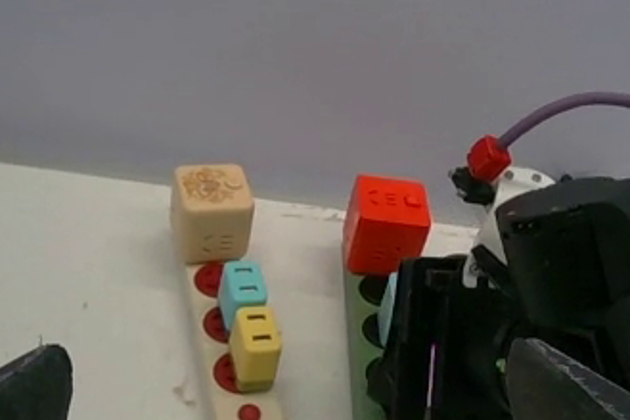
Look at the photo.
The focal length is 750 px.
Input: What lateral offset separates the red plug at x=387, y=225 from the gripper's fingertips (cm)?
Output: 5.4 cm to the right
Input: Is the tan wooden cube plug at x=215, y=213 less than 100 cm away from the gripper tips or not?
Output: Yes
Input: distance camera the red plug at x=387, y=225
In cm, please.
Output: 58.7 cm
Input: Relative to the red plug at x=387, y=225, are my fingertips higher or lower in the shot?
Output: Lower
